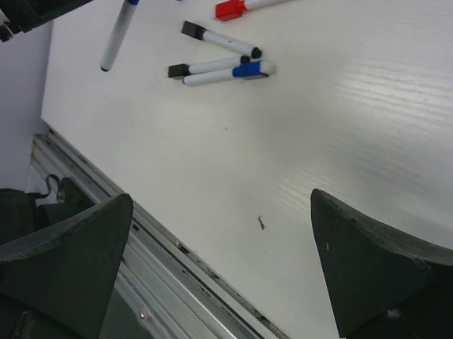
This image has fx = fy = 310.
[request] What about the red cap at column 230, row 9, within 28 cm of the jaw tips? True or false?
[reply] true
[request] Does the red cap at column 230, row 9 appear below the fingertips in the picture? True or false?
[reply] false
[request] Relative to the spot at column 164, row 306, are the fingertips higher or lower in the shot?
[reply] higher
